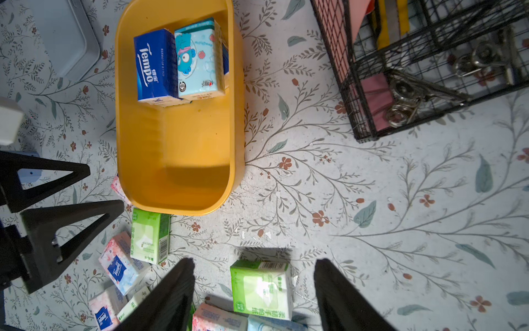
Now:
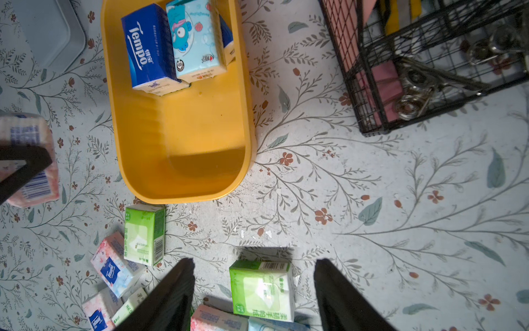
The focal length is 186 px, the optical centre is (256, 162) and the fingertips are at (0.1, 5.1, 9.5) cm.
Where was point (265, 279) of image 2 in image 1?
[264, 278]
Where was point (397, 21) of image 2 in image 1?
[387, 36]
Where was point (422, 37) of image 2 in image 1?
[411, 51]
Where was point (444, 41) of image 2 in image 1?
[432, 55]
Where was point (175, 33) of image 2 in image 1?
[180, 58]
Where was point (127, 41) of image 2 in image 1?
[136, 59]
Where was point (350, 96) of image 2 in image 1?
[345, 105]
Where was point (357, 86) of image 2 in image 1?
[350, 96]
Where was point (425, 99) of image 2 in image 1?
[413, 108]
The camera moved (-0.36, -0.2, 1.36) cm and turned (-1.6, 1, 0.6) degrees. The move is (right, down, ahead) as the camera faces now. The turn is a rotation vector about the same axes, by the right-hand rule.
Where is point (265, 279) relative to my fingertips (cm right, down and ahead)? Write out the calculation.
Same point in image 1: (264, 278)
Lens distortion: small
Corrected for the turn = (264, 278) rotated by (1.6, -1, -0.6) degrees = (262, 271)
Disparity in y = 271 - 279 = -8 px, too small to triangulate
Depth ~ 21.3 cm
Right of the camera ~ 1.1 cm
Down from the camera ~ 12.6 cm
Offset = (right, down, depth) - fingertips = (1.1, 12.6, 21.3) - (0.1, 5.1, 9.5) = (1.0, 7.5, 11.8) cm
Would closing now pinch that exact spot? no
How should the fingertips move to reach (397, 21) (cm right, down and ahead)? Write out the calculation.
Same point in image 1: (387, 36)
Lens distortion: small
Corrected for the turn = (387, 36) rotated by (1.6, -1, -0.6) degrees = (383, 28)
Disparity in x = 383 - 397 = -14 px
Pixels from centre = 383 - 256 = 127 px
Depth = (focal length * move right - pixels from centre * move ahead) / disparity = (186 * (-0.36) - 127 * 1.36) / (-14) = (-66.96 - 172.72) / (-14) = -239.68 / (-14) = 17.1 cm
Right of the camera ~ 13.1 cm
Down from the camera ~ -12.1 cm
Offset = (right, down, depth) - fingertips = (13.1, -12.1, 17.1) - (0.1, 5.1, 9.5) = (13.0, -17.2, 7.6) cm
Would closing now pinch that exact spot? no
